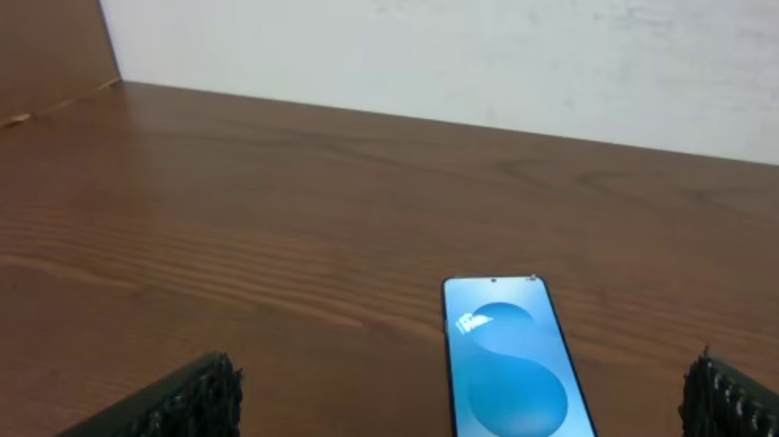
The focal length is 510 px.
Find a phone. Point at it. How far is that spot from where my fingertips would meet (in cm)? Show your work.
Where the fingertips would meet: pixel (461, 382), depth ≈ 9.5 cm
Phone: pixel (522, 428), depth ≈ 26.5 cm
Forward = object depth - fingertip depth = 26.5 - 9.5 = 17.0 cm
Right of the fingertips ≈ 3.0 cm
Down from the fingertips ≈ 8.4 cm
Distance = √(forward² + right² + down²) = √(17.0² + 3.0² + 8.4²) = 19.2 cm
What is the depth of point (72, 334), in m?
0.305
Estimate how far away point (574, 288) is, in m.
0.377
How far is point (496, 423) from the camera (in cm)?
26.7
